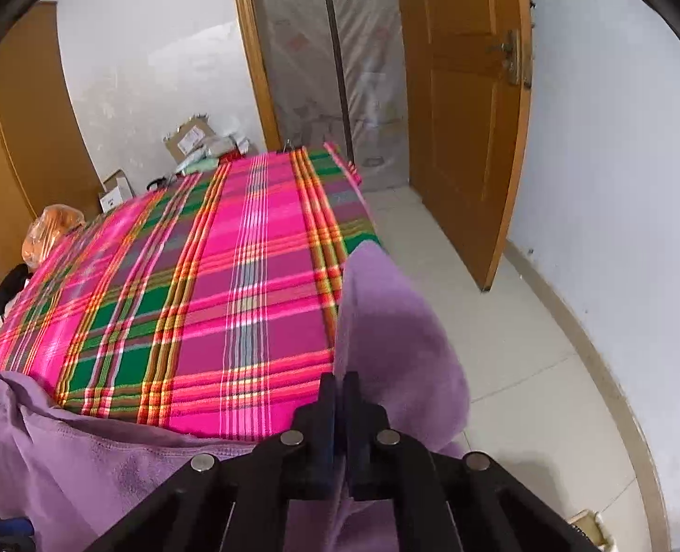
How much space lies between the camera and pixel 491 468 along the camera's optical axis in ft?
0.183

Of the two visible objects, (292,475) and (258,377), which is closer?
(292,475)

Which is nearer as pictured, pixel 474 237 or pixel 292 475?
pixel 292 475

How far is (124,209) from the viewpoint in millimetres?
473

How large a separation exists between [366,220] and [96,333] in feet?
1.007

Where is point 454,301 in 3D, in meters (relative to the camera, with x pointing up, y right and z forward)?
(-0.095, 0.463, 1.093)

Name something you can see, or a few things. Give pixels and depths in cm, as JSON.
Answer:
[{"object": "purple cloth", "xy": [399, 332], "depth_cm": 15.7}]

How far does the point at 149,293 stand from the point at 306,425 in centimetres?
24.5

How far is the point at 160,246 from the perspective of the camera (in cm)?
31.2

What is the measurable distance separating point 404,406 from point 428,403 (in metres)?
0.013

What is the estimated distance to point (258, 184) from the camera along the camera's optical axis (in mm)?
394

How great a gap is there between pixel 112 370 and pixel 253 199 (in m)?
0.267

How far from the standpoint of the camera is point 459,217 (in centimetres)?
121.2

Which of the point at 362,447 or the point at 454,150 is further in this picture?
the point at 454,150

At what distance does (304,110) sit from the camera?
56.30 inches

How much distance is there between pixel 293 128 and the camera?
147.7 cm

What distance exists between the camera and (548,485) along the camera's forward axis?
0.509 meters

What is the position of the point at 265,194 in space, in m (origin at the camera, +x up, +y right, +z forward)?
(0.110, -0.099, 0.365)
